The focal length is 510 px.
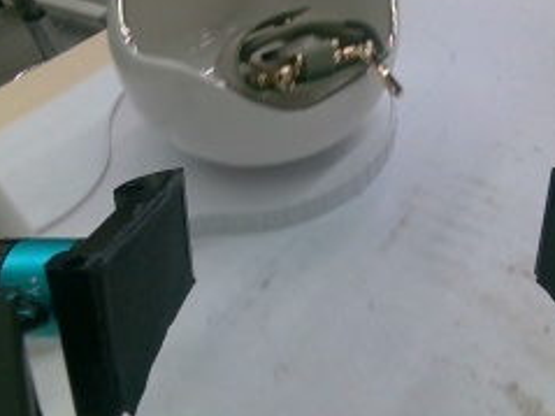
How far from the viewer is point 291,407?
0.196 meters

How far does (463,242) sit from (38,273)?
200 mm

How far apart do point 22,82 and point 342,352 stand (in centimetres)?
31.9

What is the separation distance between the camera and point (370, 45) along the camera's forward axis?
0.198m

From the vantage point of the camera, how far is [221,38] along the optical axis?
27.9 centimetres

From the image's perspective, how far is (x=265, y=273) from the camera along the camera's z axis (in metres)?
0.237

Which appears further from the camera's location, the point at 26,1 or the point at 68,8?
the point at 68,8

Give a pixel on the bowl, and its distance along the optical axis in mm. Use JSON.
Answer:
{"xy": [212, 101], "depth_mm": 201}

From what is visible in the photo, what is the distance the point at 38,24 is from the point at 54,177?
0.998 metres

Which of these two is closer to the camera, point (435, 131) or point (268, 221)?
point (268, 221)

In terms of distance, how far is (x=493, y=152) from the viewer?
0.274 m

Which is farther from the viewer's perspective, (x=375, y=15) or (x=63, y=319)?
(x=375, y=15)

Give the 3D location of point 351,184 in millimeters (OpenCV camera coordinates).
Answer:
(39, -12, 256)

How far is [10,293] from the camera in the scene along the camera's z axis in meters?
0.081

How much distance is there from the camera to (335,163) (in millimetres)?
260

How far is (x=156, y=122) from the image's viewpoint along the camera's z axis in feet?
0.759

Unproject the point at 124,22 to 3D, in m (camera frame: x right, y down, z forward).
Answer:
(-0.063, -0.078, 0.214)

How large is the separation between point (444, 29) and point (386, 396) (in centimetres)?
28.0
